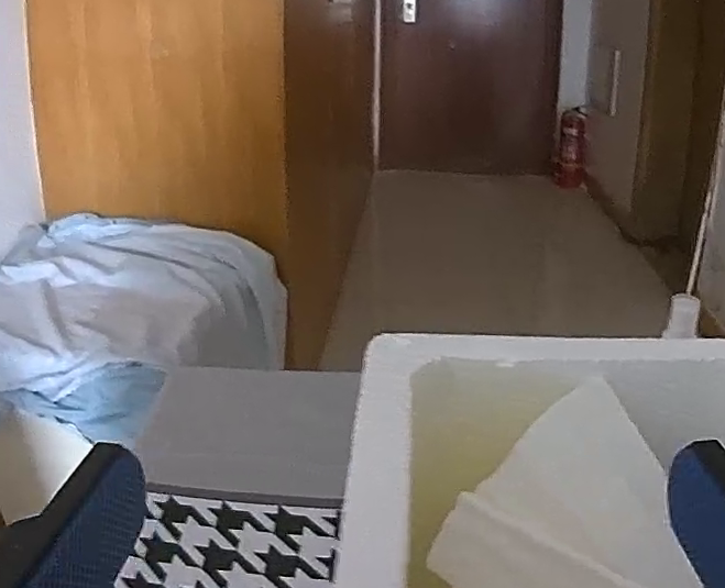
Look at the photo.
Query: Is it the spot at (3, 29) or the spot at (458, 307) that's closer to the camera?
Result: the spot at (3, 29)
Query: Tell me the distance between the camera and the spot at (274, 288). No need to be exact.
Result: 1.4m
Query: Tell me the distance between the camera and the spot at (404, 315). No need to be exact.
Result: 2.3m
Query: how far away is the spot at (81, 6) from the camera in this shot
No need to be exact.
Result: 1.3m
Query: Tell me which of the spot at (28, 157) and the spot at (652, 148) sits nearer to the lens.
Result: the spot at (28, 157)
